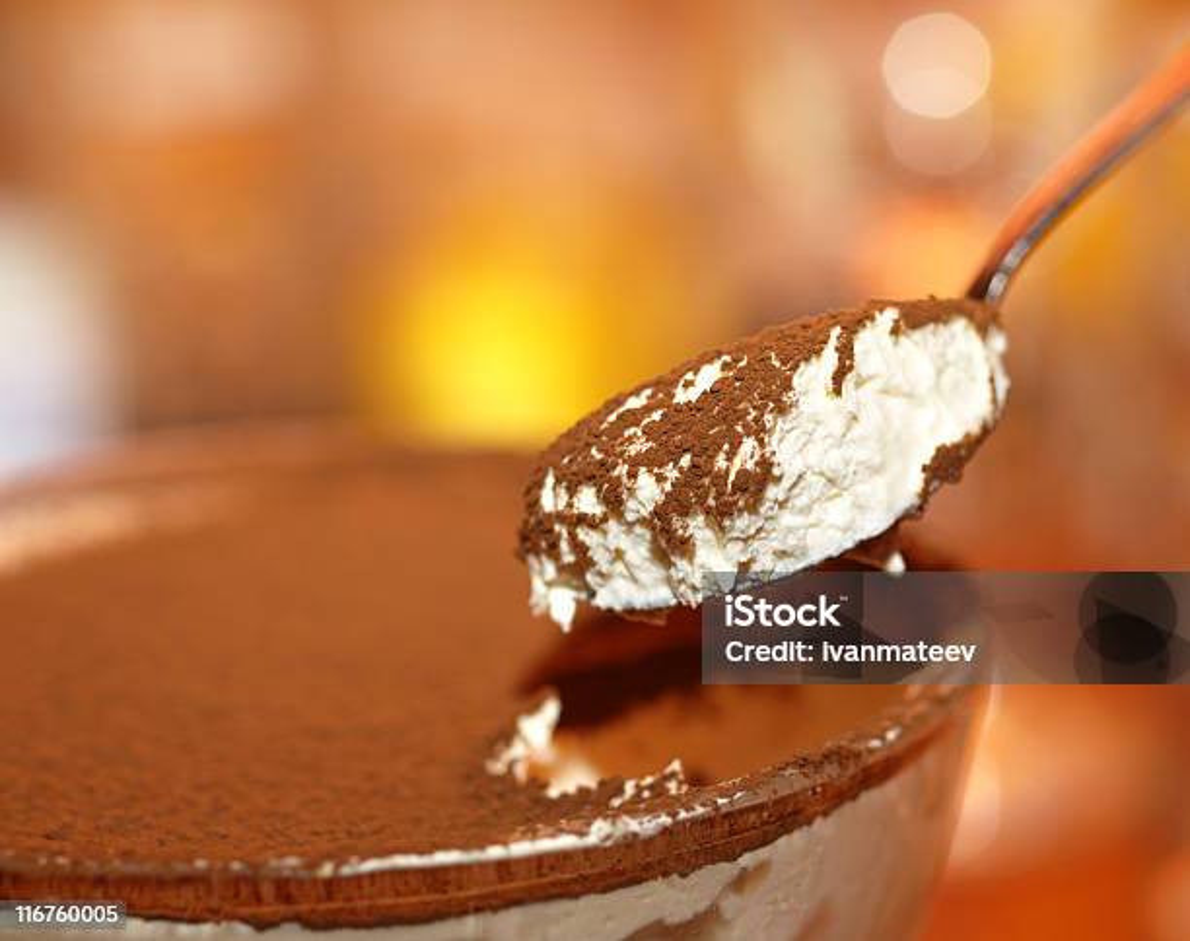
At full length, the scoop of cream at column 763, row 453 measures close to 5.6 centimeters.
In this image, the depth of the scoop of cream at column 763, row 453 is roughly 23.6 centimeters.
